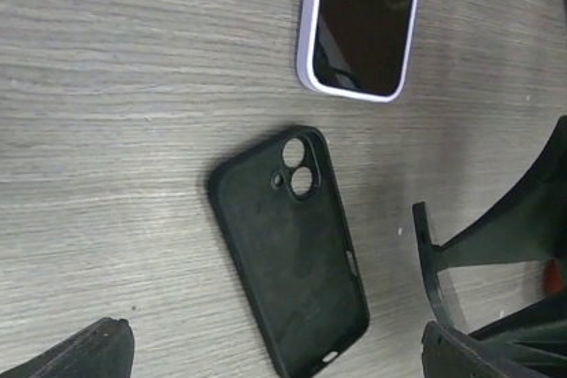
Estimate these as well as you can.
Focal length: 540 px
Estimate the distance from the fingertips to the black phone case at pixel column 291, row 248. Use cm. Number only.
16.8

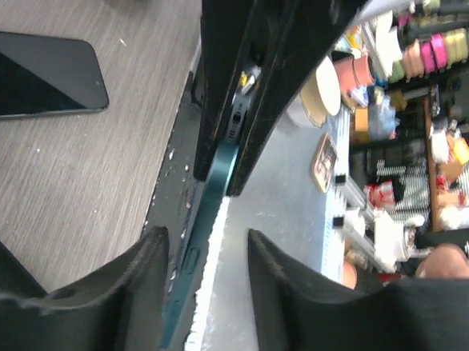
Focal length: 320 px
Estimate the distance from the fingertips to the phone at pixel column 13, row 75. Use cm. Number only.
22.6

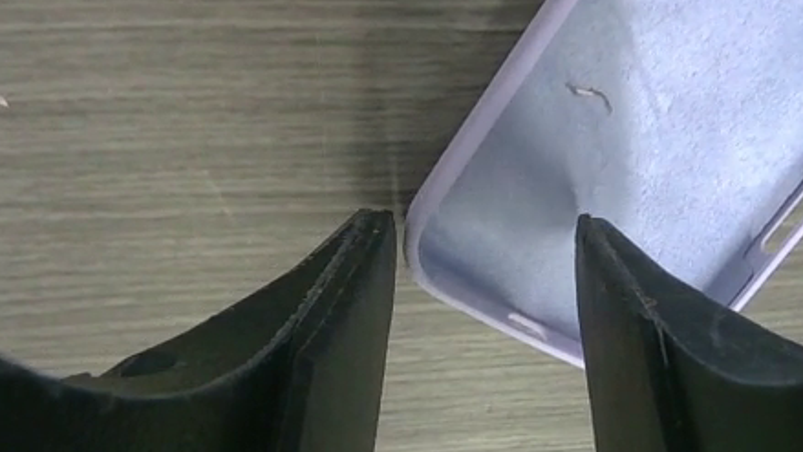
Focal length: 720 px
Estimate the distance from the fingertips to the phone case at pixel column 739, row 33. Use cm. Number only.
6.6

